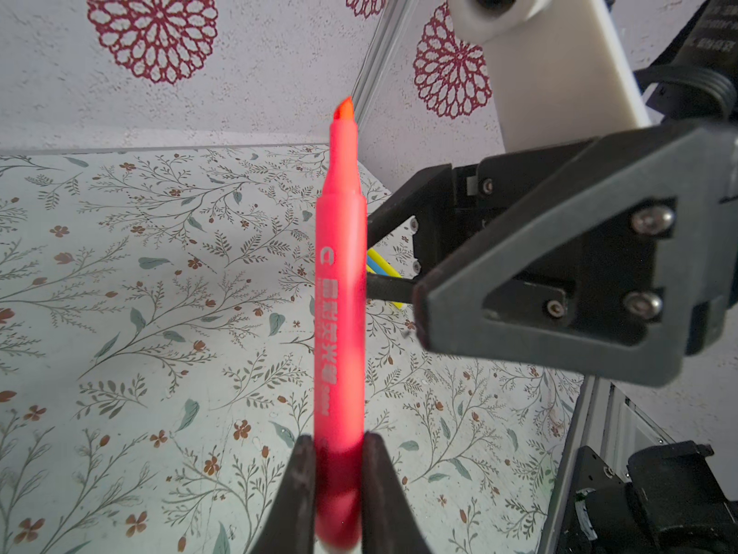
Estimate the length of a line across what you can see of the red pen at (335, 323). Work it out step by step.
Real size ≈ 1.4 cm
Opposite edges: (315, 323), (365, 324)
Size in the image = sqrt((365 - 315)^2 + (324 - 323)^2) = 50 px
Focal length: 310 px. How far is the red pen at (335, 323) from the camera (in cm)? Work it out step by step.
Depth = focal length * real size / size in the image = 310 * 1.4 / 50 = 8.7 cm
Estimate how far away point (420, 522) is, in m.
0.30
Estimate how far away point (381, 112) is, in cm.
77.5
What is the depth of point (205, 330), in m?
0.34
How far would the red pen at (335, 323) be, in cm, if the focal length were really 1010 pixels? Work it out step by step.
Depth = focal length * real size / size in the image = 1010 * 1.4 / 50 = 28.3 cm
